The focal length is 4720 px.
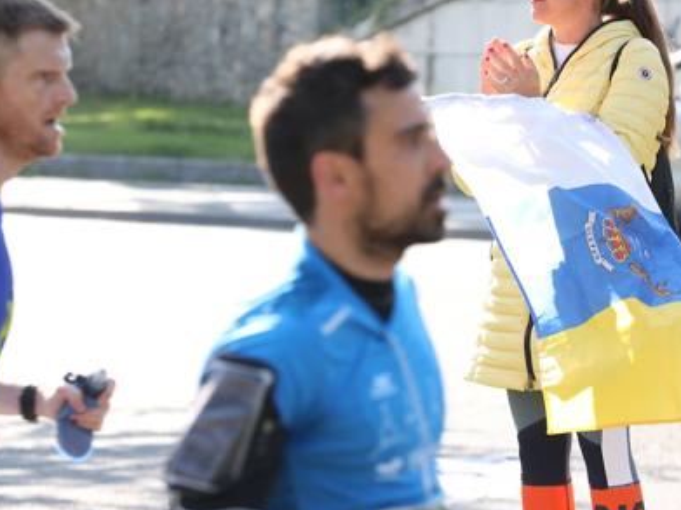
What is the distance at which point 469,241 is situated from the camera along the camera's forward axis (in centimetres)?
3786

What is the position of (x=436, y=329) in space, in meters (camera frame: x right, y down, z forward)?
(0.53, 0.41, 25.94)

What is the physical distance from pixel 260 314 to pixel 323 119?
0.27 m

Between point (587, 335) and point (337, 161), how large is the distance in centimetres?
441

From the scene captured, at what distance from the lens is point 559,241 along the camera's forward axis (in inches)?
421

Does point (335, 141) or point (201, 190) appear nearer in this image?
point (335, 141)

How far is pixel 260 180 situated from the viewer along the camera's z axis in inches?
1910

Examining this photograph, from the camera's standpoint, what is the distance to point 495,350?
1138 cm

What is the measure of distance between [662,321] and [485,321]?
124 centimetres

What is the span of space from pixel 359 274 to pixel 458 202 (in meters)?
38.5

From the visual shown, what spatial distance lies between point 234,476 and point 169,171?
144 feet

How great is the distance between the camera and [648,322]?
1038cm

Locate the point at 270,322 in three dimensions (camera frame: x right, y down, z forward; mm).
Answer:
(-89, 87, 6038)

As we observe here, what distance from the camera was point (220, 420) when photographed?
5906mm

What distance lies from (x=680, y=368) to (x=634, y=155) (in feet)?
3.78

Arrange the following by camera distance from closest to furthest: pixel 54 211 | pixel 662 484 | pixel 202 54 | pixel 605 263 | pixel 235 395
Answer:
pixel 235 395 < pixel 605 263 < pixel 662 484 < pixel 54 211 < pixel 202 54

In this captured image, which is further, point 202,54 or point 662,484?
point 202,54

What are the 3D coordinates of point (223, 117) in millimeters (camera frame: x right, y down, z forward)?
(-1445, -1704, 58514)

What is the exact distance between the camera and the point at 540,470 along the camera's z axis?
11.5 m

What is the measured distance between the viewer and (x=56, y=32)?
790 cm

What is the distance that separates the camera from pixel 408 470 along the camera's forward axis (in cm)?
624

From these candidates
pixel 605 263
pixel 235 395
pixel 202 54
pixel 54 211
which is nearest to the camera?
pixel 235 395
